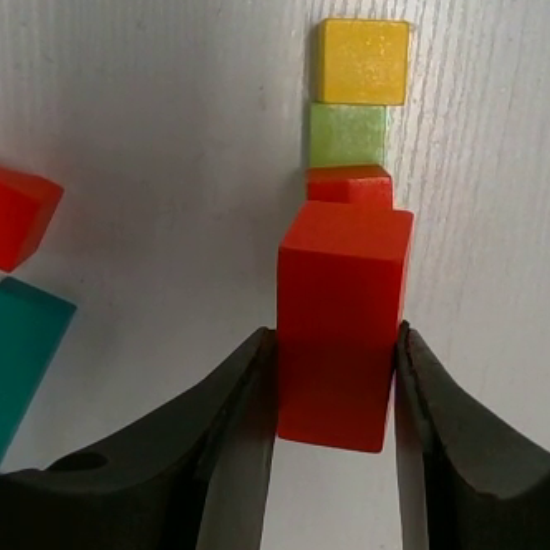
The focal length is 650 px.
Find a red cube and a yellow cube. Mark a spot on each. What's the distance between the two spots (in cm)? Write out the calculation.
Red cube: pixel (337, 184), depth ≈ 18.8 cm
Yellow cube: pixel (361, 70), depth ≈ 19.2 cm
Gap across the image ≈ 3.5 cm
Depth gap = 19.2 - 18.8 = 0.4 cm
Straight-line distance = √(gap across the image² + depth gap²) = √(3.5² + 0.4²) = 3.5 cm
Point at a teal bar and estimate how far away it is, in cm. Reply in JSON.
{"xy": [24, 322], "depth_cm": 21.3}
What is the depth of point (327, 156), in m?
0.209
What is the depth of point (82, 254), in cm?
22.0
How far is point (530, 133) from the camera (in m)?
0.229
